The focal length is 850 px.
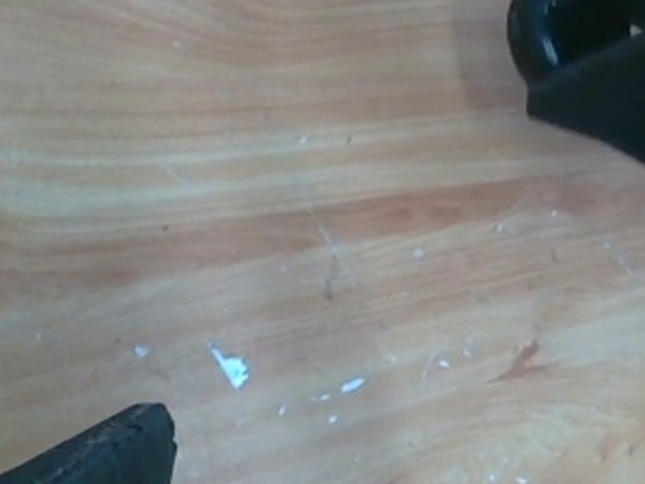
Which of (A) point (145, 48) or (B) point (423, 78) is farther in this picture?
(B) point (423, 78)

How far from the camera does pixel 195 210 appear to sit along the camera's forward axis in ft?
0.876

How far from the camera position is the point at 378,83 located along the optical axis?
307mm

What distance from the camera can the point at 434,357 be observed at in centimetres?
29.6

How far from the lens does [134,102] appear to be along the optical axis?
0.265m

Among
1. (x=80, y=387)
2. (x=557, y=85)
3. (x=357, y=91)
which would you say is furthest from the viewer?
(x=357, y=91)

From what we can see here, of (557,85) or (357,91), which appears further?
(357,91)

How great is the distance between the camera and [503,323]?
312mm

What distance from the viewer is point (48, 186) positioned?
249 mm

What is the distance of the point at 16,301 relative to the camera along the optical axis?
0.239m

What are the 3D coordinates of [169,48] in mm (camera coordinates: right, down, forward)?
(-47, -59, 274)

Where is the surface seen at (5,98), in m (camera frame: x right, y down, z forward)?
(-0.088, -0.039, 0.249)

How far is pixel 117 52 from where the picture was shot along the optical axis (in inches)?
10.48

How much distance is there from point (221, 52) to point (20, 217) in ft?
0.273

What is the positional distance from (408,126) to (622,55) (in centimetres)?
8.9

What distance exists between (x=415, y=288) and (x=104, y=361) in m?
0.110

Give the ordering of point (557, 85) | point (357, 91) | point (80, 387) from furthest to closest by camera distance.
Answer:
1. point (357, 91)
2. point (557, 85)
3. point (80, 387)

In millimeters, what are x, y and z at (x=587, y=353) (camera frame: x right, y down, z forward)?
(107, 45, 328)

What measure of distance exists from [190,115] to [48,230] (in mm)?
57

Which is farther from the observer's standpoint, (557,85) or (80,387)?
(557,85)

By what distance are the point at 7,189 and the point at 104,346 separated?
5.1 cm

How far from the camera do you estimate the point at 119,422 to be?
0.441 feet

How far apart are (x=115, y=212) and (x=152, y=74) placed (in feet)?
0.149
